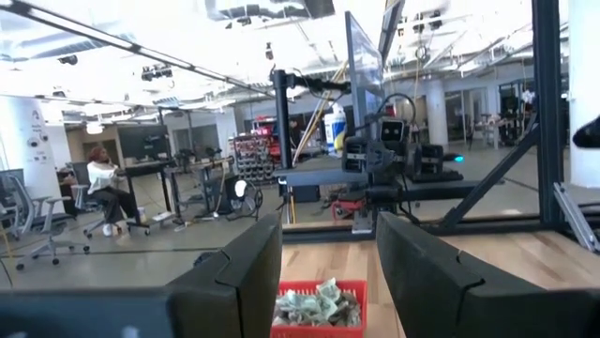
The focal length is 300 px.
1. Could you estimate how far the point at (143, 17) is from the camera? Roughly is fine. Use a full sentence.
As far as I can tell, the point at (143, 17) is 272 cm from the camera.
2. need distance the point at (514, 70) to the point at (268, 270)
Roughly is fine. Use a full sentence.
distance from the point at (514, 70) to the point at (268, 270) is roughly 437 cm
3. At what distance from the camera does the point at (480, 128) appear? Roughly is fine. Use a full sentence.
Looking through the camera, the point at (480, 128) is about 349 cm away.
4. So how far is the point at (19, 51) from the point at (126, 205)? Roughly is fine. Use a full sentence.
As the crow flies, the point at (19, 51) to the point at (126, 205) is 187 cm.
5. Distance of the point at (143, 17) relative to the point at (480, 128)? Roughly is fine. Use a full sentence.
The point at (480, 128) and the point at (143, 17) sit about 369 cm from each other.
6. the depth at the point at (514, 61)? Roughly is fine. Use a full sentence.
The point at (514, 61) is at a depth of 346 cm.
7. does the point at (268, 270) sit closer to the lens than the point at (126, 205) does
Yep
8. Depth estimate for the point at (19, 51), please. Roughly is fine. Use a full sentence.
As far as I can tell, the point at (19, 51) is 305 cm from the camera.
